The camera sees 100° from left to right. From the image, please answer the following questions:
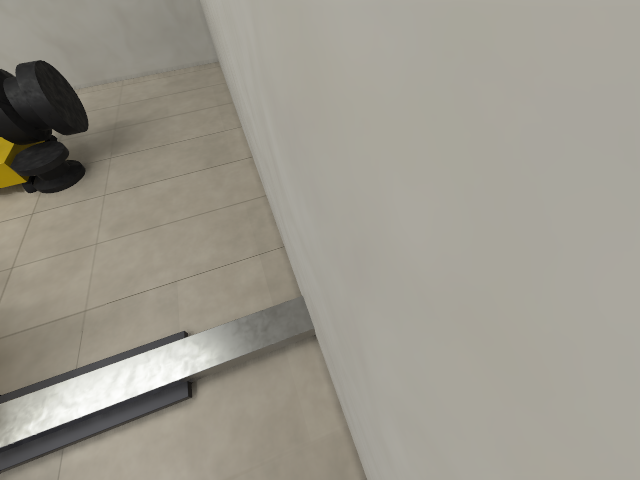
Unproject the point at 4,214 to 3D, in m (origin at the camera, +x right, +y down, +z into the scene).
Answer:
(-2.828, -0.229, 2.429)

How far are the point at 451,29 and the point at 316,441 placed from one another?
5.447ft

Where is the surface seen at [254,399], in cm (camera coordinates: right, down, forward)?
(-35.6, 86.8, 147.5)

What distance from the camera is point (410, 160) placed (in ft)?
0.441

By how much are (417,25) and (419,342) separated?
182mm

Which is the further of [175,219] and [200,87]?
[200,87]

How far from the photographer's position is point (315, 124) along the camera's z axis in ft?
0.893

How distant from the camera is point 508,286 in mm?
100

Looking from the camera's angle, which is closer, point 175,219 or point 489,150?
point 489,150

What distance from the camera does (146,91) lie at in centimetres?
373.9

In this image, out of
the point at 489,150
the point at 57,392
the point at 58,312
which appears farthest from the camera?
the point at 58,312

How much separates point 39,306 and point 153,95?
9.897 feet

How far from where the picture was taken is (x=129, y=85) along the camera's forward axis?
387.9cm

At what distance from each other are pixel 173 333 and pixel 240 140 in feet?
6.783

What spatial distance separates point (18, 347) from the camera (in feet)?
5.603

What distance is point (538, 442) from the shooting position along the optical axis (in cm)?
11.0

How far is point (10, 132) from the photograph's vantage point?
2338 millimetres

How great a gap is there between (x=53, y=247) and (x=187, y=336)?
1505 millimetres

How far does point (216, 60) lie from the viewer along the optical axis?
4.202 metres

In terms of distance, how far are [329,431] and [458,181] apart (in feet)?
5.284

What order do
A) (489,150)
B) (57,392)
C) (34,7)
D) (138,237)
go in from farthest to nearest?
(34,7) → (138,237) → (57,392) → (489,150)

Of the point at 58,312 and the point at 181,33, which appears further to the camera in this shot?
the point at 181,33

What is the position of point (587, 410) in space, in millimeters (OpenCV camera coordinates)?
(84, 53, 85)
